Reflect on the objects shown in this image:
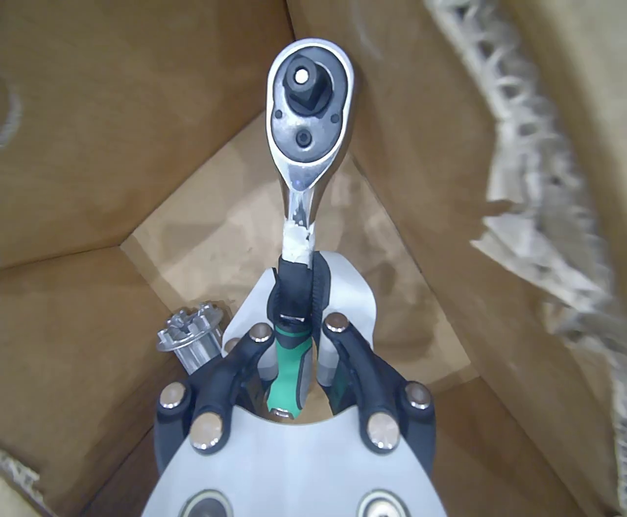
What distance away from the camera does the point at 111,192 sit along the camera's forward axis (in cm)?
14.3

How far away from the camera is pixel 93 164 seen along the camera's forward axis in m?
0.113

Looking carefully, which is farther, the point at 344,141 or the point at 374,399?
the point at 344,141

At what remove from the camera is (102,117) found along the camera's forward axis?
93mm

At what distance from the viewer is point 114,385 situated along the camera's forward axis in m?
0.161

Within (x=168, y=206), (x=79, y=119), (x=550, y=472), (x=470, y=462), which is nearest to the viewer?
(x=79, y=119)

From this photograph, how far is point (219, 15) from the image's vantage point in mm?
84

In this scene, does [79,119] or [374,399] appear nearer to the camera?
[374,399]

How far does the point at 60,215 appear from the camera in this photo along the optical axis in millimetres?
129

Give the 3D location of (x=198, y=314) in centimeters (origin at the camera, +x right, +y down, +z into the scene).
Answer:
(-9.6, 4.8, 20.4)

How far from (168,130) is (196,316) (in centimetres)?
14.2

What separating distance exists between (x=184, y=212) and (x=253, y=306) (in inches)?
5.86

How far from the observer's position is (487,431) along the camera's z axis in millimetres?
171

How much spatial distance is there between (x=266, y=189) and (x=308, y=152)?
0.114 metres

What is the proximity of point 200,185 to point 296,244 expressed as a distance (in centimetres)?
13.9

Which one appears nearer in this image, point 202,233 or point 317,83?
point 317,83

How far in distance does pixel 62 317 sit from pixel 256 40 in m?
0.207

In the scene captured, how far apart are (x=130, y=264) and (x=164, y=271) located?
0.034m

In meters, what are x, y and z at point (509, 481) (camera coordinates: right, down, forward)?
(0.127, 0.140, 0.137)

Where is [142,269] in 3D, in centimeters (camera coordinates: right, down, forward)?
(-16.1, 0.9, 22.5)

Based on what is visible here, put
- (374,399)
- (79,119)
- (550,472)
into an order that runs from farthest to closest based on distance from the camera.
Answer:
(550,472) > (79,119) > (374,399)

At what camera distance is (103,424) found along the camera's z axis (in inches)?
5.64

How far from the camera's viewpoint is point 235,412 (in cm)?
6.6
